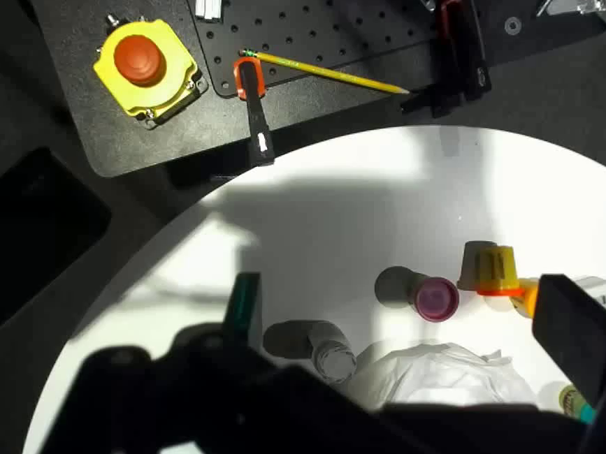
Input: I'm trying to tell which is farther from the camera, the spot at (27,30) or the purple-lidded plastic tub located at (437,299). Format: JSON
Output: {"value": "spot at (27,30)"}
Input: Is the spot at (378,10) or the spot at (574,272) the nearer one? Format: JSON
Output: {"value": "spot at (378,10)"}
Input: Tell me how much more distant the spot at (44,111) is than the spot at (94,75). Measure in cm. Format: JSON
Output: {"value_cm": 75}
Input: How far does the camera sit from the round white table located at (581,182) (cm)? Format: JSON
Output: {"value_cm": 63}
Input: Determine whether the spot at (275,72) is located at a distance greater than 100 centimeters from the camera. Format: JSON
Output: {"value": false}
